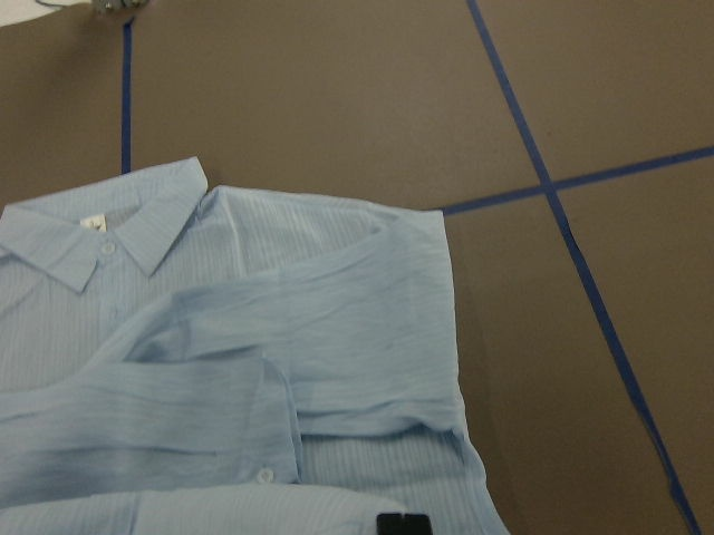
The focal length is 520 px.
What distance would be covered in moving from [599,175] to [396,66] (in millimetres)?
239

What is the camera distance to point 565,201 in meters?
0.464

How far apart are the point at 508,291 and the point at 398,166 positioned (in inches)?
6.34

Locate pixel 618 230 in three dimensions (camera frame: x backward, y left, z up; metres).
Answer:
(-0.446, -0.225, 0.031)

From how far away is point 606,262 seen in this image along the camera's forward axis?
0.434 metres

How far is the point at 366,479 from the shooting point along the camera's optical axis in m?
0.378

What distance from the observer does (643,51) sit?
0.530 meters

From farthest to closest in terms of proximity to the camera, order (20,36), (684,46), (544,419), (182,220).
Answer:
1. (20,36)
2. (684,46)
3. (182,220)
4. (544,419)

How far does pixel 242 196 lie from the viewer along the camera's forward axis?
50.0cm

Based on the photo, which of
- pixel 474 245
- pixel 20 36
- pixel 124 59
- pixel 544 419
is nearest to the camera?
pixel 544 419

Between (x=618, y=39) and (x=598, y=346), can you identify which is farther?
(x=618, y=39)

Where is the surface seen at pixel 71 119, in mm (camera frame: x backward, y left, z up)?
(-573, 319, 163)

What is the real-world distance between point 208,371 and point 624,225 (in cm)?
37.5

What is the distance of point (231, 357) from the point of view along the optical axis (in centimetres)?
42.8

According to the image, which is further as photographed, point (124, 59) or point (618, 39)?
point (124, 59)

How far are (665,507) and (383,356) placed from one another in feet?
0.726

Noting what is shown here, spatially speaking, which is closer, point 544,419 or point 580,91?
point 544,419

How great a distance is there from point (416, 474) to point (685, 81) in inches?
17.97

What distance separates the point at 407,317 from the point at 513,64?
30.4cm

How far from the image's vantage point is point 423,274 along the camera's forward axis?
0.438 metres

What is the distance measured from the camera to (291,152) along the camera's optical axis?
521 mm

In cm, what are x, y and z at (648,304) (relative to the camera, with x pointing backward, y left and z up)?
(-41.4, -23.3, -3.1)

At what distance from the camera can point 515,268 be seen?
44.1 cm
